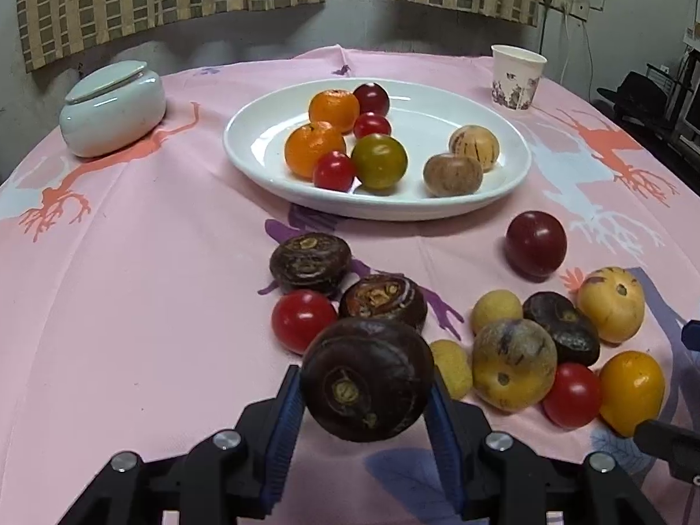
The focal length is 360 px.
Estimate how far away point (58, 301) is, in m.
0.168
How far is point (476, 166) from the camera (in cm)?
21.8
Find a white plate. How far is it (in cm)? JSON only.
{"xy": [506, 188], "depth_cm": 20.7}
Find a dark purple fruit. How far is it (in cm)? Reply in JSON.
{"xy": [366, 379], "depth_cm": 9.9}
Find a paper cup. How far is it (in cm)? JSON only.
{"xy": [518, 70], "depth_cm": 33.9}
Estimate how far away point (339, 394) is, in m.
0.102
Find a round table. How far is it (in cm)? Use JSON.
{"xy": [131, 263], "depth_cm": 19.3}
